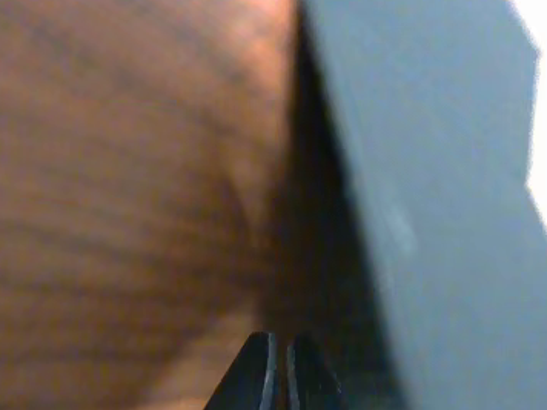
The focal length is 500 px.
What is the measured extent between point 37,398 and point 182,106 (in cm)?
5.8

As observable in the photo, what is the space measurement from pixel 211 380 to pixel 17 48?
0.253ft

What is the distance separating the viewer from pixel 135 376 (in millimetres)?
97

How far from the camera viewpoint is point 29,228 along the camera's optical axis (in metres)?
0.080

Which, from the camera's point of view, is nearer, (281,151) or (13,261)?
(13,261)

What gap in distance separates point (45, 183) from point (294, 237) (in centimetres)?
6.6

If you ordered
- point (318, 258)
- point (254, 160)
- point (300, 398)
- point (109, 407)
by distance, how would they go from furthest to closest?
point (318, 258) → point (254, 160) → point (109, 407) → point (300, 398)

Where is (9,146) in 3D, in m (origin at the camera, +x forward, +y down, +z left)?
(0.076, -0.009, 0.040)

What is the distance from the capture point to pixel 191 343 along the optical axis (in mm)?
107

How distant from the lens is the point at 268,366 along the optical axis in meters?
0.079

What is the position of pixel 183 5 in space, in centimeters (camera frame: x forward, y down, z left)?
(9.8, -4.0, 1.8)

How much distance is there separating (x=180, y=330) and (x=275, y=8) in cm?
7.7

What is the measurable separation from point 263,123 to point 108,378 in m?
0.064

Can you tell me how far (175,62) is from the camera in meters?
0.098

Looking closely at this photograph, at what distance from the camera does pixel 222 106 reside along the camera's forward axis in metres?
0.108

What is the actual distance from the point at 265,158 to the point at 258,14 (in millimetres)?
34

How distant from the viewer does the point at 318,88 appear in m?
0.134

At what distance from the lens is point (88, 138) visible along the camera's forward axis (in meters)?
0.086

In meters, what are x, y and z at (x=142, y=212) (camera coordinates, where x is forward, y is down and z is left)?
(0.095, 0.001, 0.025)

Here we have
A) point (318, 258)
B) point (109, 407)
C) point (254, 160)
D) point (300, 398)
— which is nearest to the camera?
point (300, 398)

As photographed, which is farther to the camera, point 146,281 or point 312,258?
point 312,258

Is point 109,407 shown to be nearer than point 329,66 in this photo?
Yes

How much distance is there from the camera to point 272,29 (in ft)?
0.387
